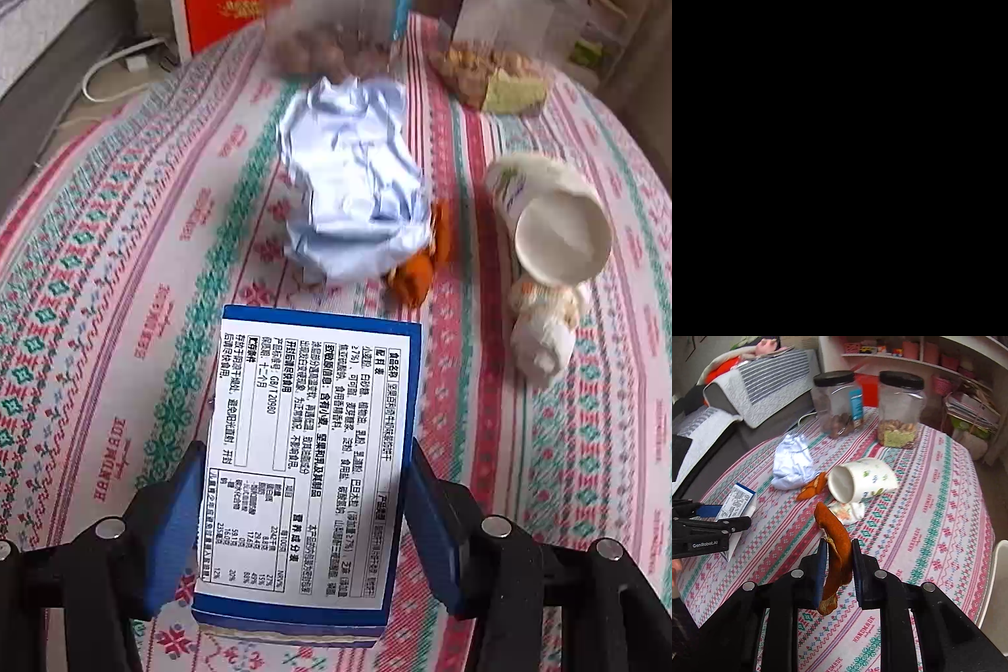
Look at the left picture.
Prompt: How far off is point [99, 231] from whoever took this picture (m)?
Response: about 0.210 m

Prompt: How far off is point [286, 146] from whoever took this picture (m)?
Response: about 0.157 m

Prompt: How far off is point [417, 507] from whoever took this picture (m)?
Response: about 0.094 m

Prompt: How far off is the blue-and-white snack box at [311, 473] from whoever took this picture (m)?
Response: about 0.101 m

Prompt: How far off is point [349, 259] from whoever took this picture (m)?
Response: about 0.165 m

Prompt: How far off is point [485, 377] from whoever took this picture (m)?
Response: about 0.199 m

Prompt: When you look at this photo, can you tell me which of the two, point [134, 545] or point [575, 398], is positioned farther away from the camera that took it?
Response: point [575, 398]

